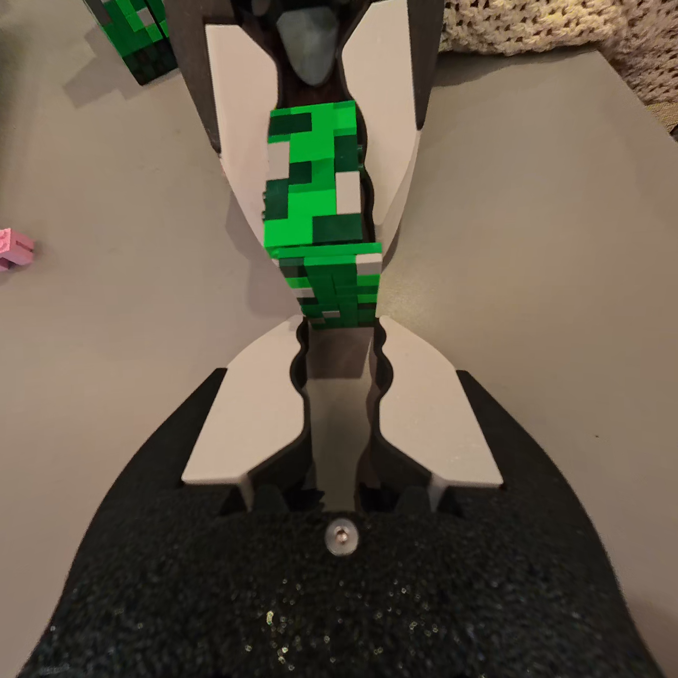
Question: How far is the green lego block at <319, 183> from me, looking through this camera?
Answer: Approx. 10 centimetres

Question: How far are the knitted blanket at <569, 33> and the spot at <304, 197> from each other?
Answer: Approx. 23 centimetres

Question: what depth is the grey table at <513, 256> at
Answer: Approx. 15 centimetres

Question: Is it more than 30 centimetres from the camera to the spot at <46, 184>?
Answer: No

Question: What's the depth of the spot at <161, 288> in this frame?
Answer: Approx. 16 centimetres

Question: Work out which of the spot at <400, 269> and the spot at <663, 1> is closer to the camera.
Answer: The spot at <400, 269>

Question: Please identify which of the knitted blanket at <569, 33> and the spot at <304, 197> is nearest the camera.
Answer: The spot at <304, 197>

